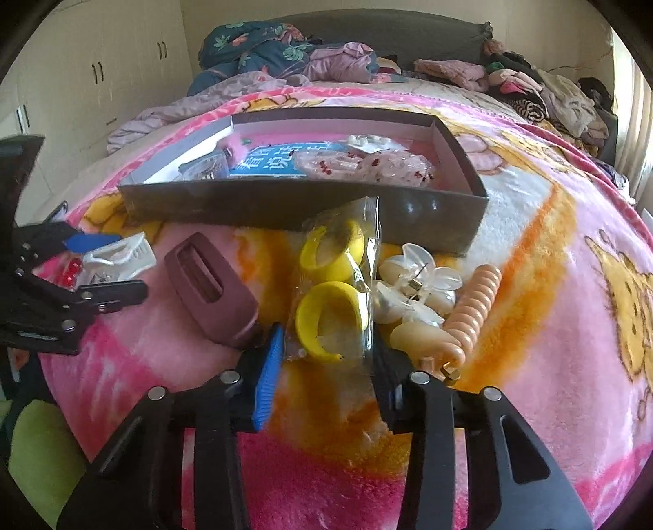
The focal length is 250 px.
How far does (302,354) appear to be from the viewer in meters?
0.11

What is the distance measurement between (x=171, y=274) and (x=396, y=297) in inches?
4.81

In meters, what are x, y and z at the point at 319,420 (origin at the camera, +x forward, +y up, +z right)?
(0.092, -0.065, -0.002)

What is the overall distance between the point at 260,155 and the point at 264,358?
233 millimetres

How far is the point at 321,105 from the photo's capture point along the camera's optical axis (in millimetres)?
447

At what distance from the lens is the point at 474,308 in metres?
0.10

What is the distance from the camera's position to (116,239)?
0.16 metres

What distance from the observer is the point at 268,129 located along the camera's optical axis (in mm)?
318

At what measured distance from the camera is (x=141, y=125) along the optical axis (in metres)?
0.70

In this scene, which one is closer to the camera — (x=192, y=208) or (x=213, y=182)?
(x=213, y=182)

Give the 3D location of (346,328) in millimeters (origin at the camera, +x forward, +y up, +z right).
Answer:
(101, -25, 9)

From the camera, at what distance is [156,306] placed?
0.439 ft

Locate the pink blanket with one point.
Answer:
[551,285]

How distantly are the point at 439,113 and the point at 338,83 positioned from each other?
763 millimetres

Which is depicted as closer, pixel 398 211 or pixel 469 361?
pixel 469 361

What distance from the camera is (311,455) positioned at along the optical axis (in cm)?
8.2

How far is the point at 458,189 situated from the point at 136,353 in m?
0.25

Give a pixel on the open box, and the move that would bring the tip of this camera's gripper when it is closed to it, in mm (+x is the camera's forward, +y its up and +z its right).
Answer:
(285,202), offset (12, 75, -23)

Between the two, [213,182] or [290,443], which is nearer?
[290,443]
